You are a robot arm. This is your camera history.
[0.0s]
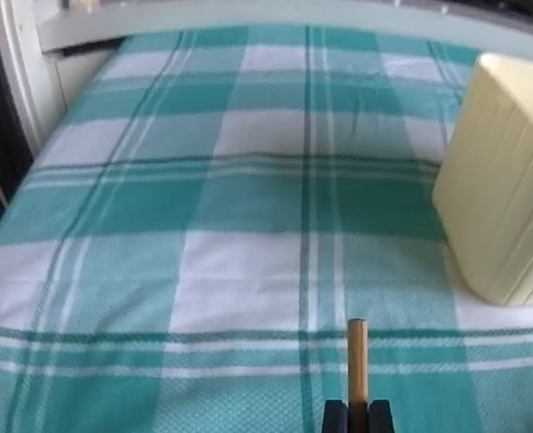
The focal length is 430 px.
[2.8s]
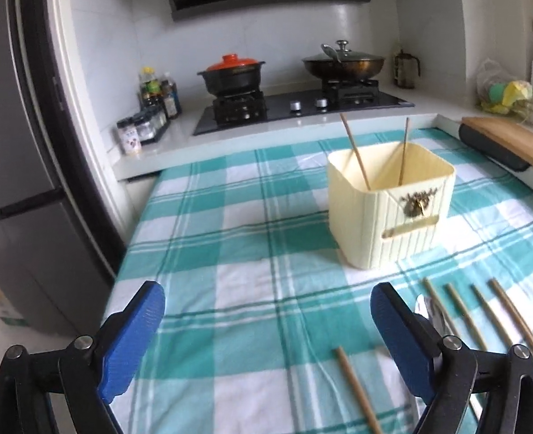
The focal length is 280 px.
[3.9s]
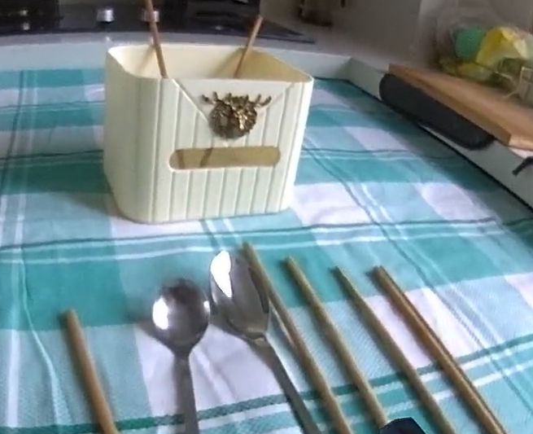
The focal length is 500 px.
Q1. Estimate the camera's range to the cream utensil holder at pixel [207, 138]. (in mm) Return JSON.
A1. {"estimate_mm": 391}

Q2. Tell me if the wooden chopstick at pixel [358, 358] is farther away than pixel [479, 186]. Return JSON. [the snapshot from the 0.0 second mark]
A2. {"estimate": false}

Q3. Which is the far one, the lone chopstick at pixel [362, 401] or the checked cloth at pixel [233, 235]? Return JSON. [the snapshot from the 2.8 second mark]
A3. {"estimate": "checked cloth"}

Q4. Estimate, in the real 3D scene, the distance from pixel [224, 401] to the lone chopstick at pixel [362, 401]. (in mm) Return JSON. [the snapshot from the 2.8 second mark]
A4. {"estimate_mm": 138}

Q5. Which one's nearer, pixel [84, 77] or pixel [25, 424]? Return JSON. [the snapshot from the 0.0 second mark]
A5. {"estimate": "pixel [25, 424]"}

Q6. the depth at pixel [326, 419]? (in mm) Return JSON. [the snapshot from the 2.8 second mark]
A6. {"estimate_mm": 208}

